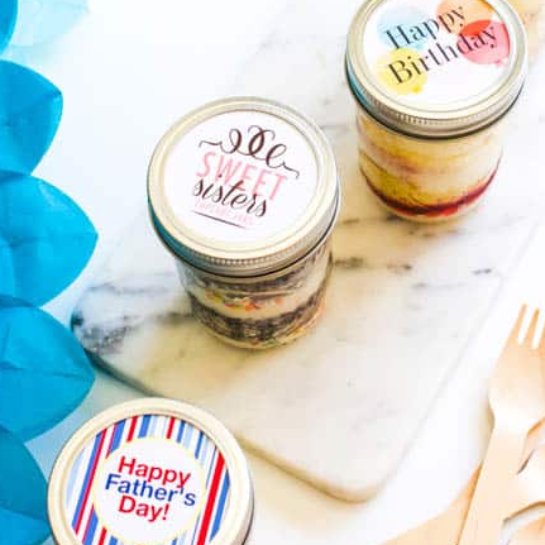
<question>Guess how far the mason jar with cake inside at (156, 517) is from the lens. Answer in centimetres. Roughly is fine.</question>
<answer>70 centimetres.</answer>
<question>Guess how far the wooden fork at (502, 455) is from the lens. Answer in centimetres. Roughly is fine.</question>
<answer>77 centimetres.</answer>
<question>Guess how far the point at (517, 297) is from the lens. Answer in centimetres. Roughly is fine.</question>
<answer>82 centimetres.</answer>
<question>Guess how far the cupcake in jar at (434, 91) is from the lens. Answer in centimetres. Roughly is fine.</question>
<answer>78 centimetres.</answer>
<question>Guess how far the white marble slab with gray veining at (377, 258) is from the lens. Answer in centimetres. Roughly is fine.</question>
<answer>83 centimetres.</answer>
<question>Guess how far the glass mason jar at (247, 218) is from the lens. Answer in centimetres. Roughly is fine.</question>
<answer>75 centimetres.</answer>
